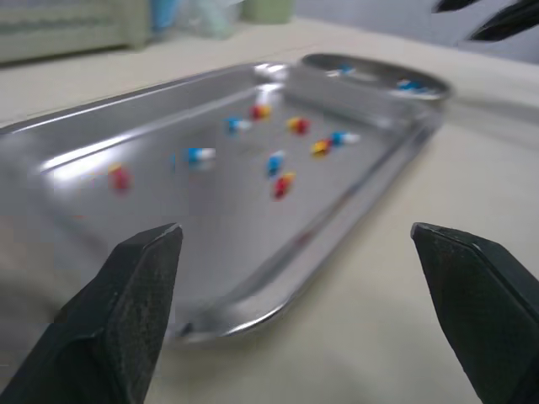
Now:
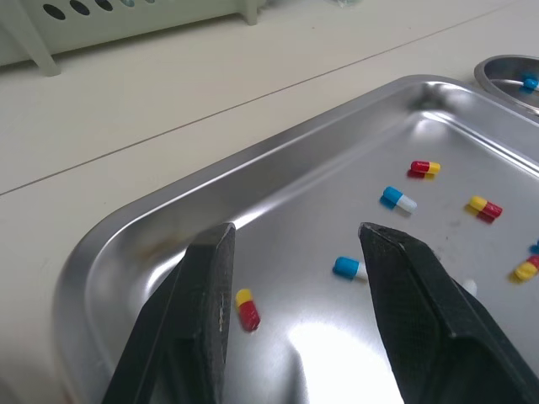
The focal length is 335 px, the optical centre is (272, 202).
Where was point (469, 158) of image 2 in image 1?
[295, 105]
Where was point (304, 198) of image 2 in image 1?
[167, 127]
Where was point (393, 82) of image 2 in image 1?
[238, 66]
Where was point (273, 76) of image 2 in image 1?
[152, 75]
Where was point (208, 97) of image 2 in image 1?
[97, 87]
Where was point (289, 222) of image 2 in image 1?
[154, 138]
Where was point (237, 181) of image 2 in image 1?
[111, 113]
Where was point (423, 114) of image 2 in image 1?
[262, 85]
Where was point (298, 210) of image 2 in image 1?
[162, 133]
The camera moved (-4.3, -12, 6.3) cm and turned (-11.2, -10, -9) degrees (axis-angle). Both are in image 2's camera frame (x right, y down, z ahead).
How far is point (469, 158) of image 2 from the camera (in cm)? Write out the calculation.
In image 1: (295, 105)
Lens distortion: small
Corrected for the turn = (295, 105) rotated by (11.2, 10, 9) degrees = (382, 35)
Parallax in y = 35 - 158 = -123 px
Pixels from centre = 35 - 202 = -167 px
Depth = (focal length · move down - pixels from centre · move ahead) / parallax = (335 · (-12) - (-167) · 6.3) / (-123) = (-4020 - (-1052.1)) / (-123) = -2967.9 / (-123) = 24.1 cm
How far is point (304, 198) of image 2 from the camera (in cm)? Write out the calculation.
In image 1: (167, 127)
Lens distortion: small
Corrected for the turn = (167, 127) rotated by (11.2, 10, 9) degrees = (242, 47)
Parallax in y = 47 - 198 = -151 px
Pixels from centre = 47 - 202 = -155 px
Depth = (focal length · move down - pixels from centre · move ahead) / parallax = (335 · (-12) - (-155) · 6.3) / (-151) = (-4020 - (-976.5)) / (-151) = -3043.5 / (-151) = 20.2 cm
